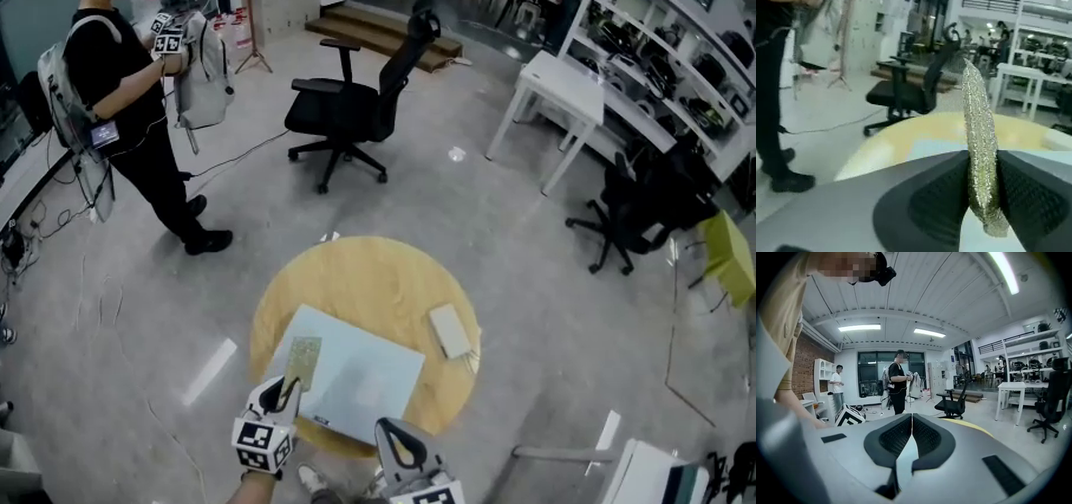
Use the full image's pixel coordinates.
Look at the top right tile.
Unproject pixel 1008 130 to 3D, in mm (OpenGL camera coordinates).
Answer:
(284, -29, -487)

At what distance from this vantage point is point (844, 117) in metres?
2.335

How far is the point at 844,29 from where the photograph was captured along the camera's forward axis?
2.946 meters

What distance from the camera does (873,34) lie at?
3.757 meters

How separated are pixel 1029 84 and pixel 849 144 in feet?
9.336

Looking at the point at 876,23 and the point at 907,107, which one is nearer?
the point at 907,107

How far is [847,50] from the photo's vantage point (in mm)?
3360

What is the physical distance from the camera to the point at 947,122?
0.523 meters

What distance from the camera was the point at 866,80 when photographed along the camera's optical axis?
3.691m

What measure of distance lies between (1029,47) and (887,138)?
3.161m

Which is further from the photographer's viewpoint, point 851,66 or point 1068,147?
point 851,66

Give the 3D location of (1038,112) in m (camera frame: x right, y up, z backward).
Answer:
(2.312, 0.116, -2.697)

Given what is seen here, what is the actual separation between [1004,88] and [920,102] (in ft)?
6.984

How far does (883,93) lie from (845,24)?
229.0 cm

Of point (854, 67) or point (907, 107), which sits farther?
point (854, 67)

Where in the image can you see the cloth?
(980, 137)

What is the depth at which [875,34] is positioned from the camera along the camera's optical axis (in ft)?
12.566

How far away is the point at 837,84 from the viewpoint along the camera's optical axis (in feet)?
10.793
